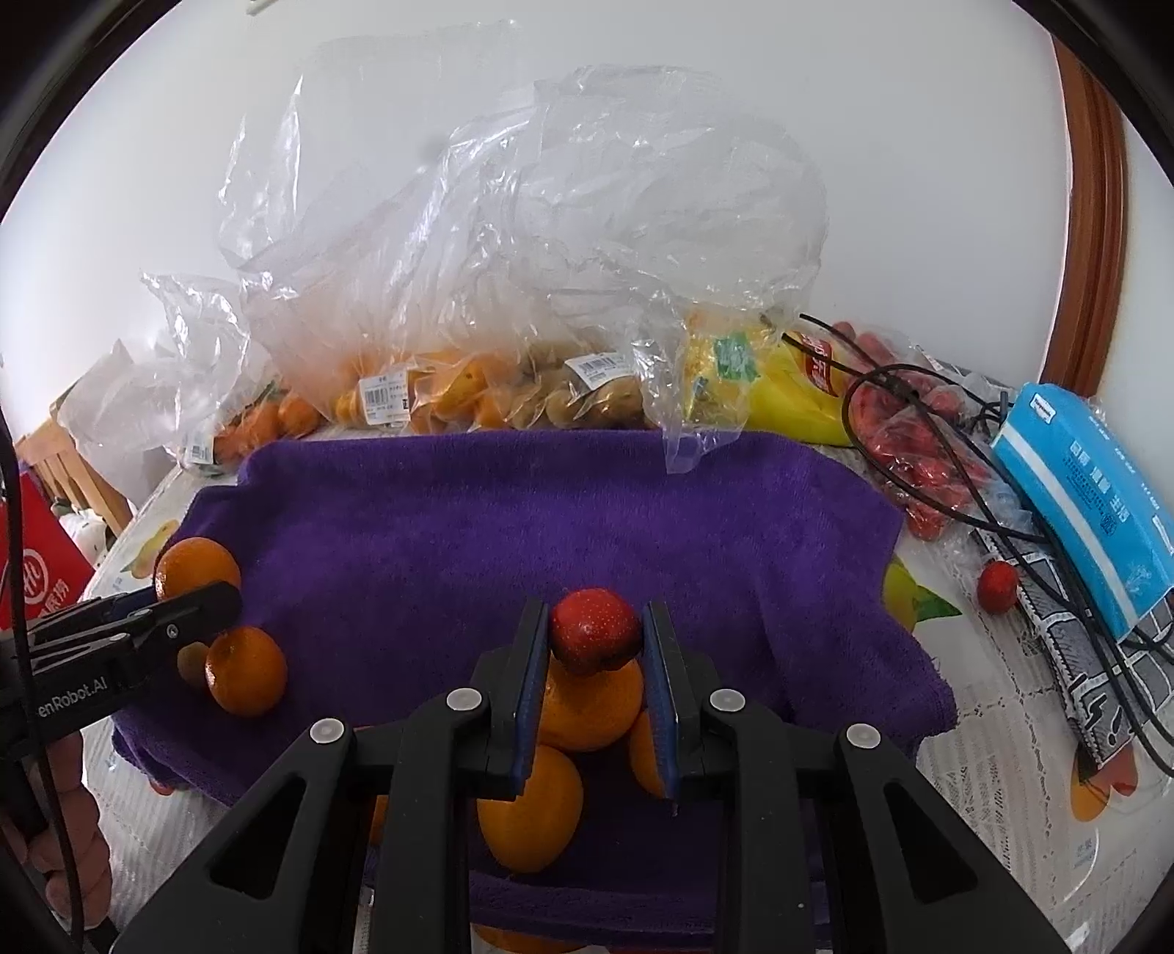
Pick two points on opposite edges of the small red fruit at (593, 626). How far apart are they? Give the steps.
True size ≈ 2.2 cm
Edges: (586, 588), (603, 671)
Apparent size = sqrt((603 - 586)^2 + (671 - 588)^2) = 85 px
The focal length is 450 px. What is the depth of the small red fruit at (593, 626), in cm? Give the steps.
Depth = focal length * true size / apparent size = 450 * 2.2 / 85 = 11.6 cm
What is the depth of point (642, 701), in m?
0.13
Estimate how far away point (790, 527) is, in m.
0.18
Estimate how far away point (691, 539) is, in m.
0.21
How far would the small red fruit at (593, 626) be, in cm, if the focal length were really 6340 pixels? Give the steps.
Depth = focal length * true size / apparent size = 6340 * 2.2 / 85 = 164.1 cm
